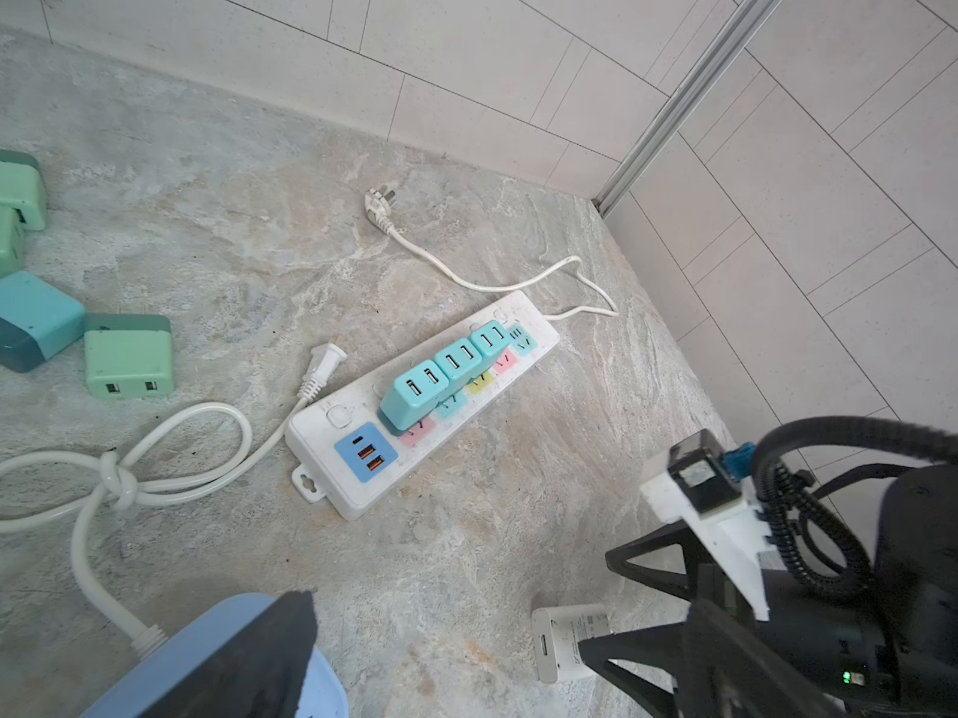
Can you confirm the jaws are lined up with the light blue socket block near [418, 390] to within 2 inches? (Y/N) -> N
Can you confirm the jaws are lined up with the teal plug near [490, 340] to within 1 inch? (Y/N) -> N
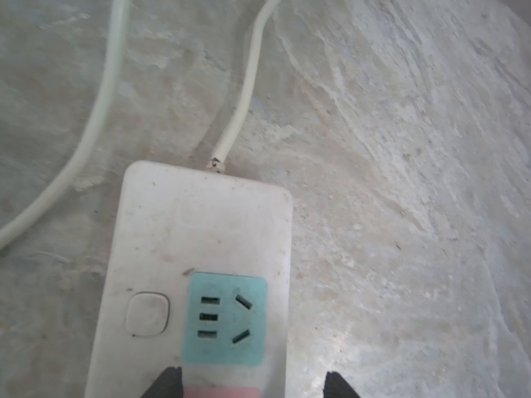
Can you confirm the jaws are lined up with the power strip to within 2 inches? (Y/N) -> Y
